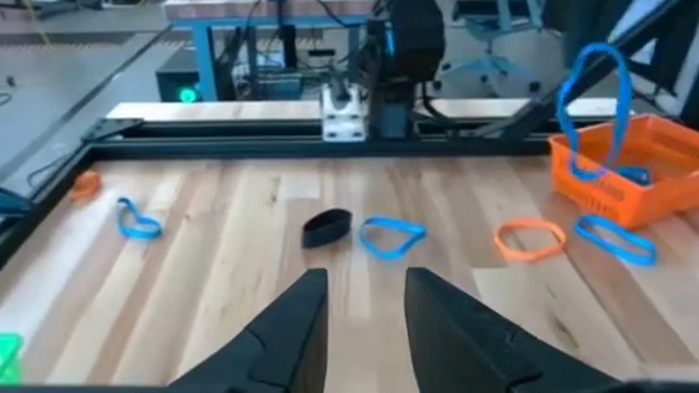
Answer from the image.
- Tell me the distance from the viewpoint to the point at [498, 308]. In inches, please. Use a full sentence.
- The camera is separated from the point at [498, 308] by 15 in.
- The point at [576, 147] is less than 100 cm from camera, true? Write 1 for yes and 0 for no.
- 1
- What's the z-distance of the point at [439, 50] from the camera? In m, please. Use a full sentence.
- The point at [439, 50] sits 0.51 m from the camera.
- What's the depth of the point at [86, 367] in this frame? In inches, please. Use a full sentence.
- Measured from the camera, the point at [86, 367] is 12 in away.
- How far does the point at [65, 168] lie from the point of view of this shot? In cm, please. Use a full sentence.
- The z-distance from the camera to the point at [65, 168] is 51 cm.
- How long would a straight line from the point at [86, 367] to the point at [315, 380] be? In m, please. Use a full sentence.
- The actual distance between the point at [86, 367] and the point at [315, 380] is close to 0.31 m.
